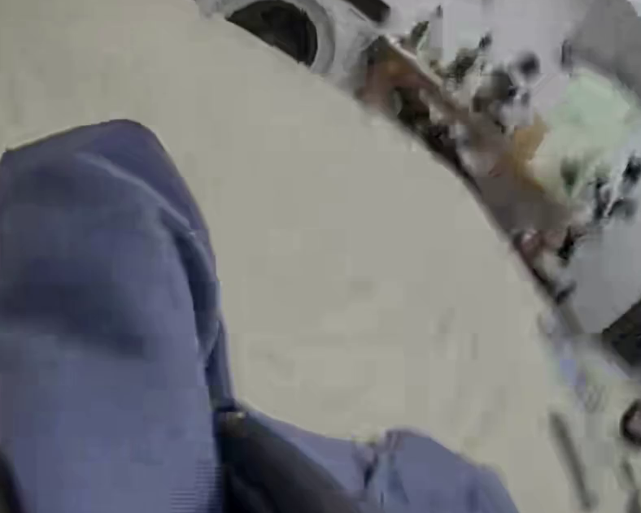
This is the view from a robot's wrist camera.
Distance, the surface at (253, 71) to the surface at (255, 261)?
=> ~464 mm
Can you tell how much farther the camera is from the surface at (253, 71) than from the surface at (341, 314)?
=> About 312 mm.
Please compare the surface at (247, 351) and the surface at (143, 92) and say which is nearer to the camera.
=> The surface at (247, 351).
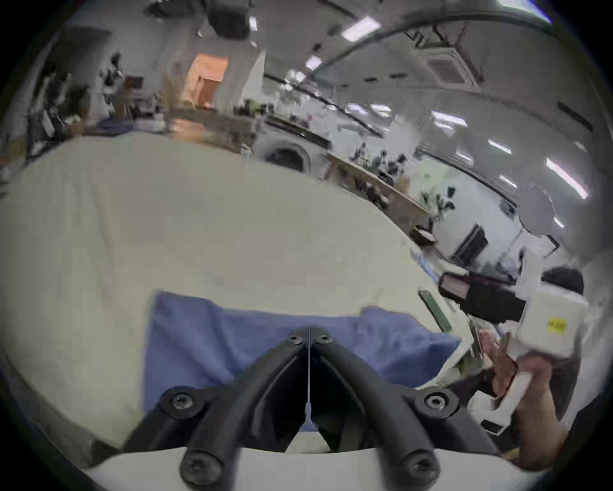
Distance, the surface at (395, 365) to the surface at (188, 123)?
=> ~1805 mm
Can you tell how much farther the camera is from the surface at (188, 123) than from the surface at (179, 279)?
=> About 833 mm.
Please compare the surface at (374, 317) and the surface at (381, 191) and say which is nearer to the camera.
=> The surface at (374, 317).
